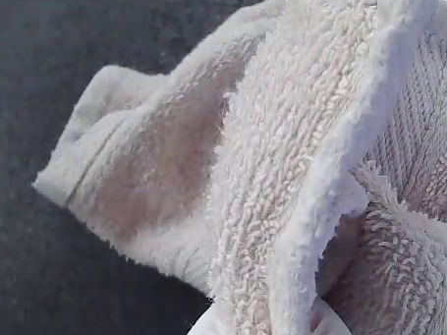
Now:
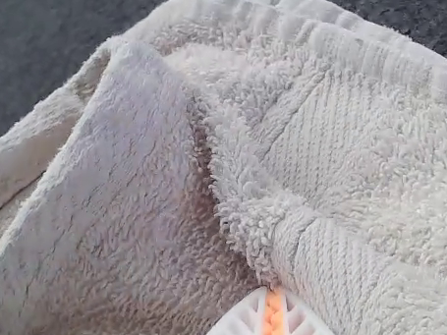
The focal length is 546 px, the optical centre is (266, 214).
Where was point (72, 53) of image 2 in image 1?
[122, 4]
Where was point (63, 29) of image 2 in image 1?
out of view
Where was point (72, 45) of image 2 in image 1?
out of view
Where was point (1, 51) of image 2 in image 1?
[41, 2]
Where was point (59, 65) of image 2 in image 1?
[111, 13]
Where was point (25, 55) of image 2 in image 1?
[70, 5]
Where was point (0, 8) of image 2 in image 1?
out of view
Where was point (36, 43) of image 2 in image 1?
out of view
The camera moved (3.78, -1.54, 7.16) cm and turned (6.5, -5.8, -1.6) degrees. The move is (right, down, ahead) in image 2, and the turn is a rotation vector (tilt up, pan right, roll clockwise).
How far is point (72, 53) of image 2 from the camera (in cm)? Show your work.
In image 1: (122, 4)
Lens distortion: too large to triangulate
Estimated depth ≈ 21.7 cm
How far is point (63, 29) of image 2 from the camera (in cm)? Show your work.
In image 1: out of view, so can't triangulate
Estimated depth ≈ 23.2 cm
